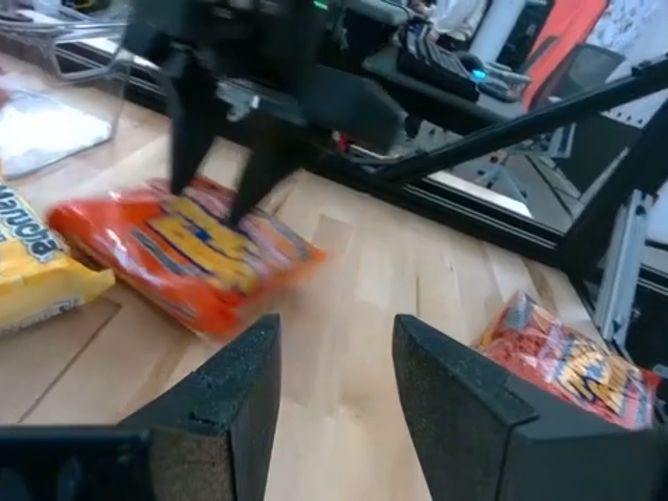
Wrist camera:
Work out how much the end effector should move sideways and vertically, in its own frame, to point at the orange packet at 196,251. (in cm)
left: 6.8 centimeters and down: 3.1 centimeters
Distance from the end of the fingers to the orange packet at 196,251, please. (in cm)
16.5 centimeters
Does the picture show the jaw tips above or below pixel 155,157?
below
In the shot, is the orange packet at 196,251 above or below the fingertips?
above
